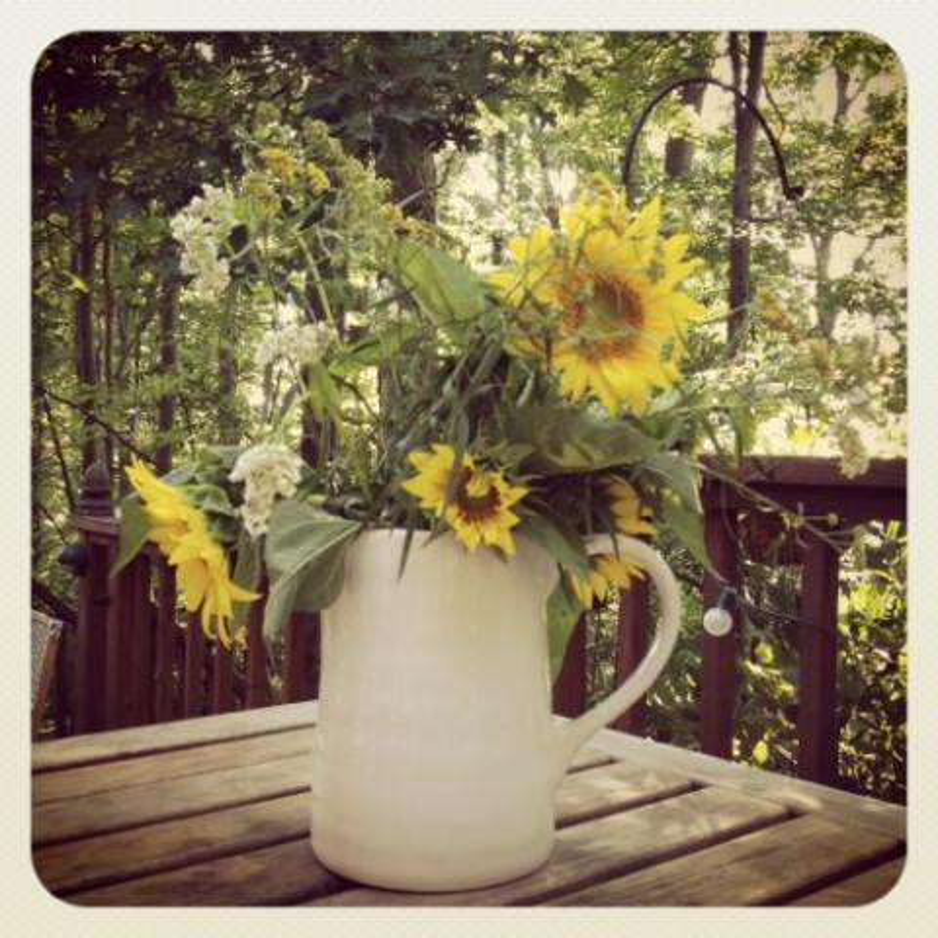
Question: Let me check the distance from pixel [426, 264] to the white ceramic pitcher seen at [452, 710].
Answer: About 288 millimeters

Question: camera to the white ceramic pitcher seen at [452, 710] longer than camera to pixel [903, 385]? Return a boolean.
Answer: False

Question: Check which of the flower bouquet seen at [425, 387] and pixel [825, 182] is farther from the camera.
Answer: Pixel [825, 182]

